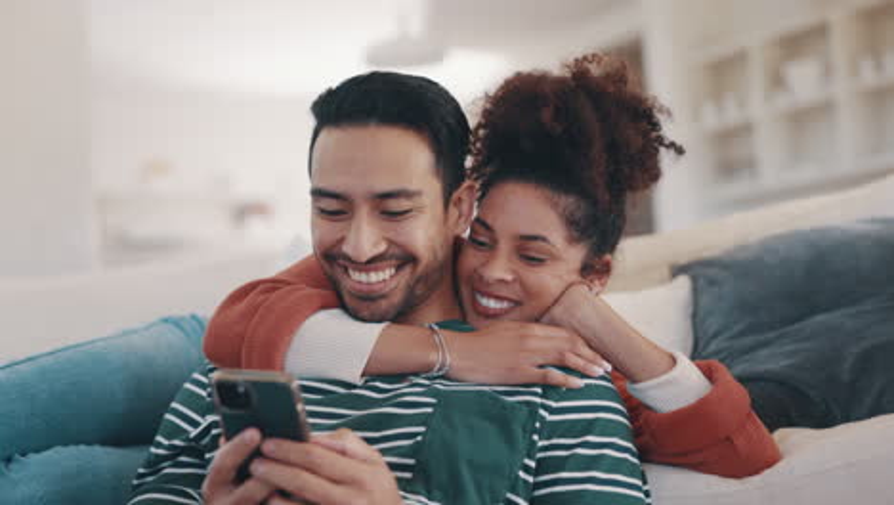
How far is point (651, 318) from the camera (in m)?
1.709
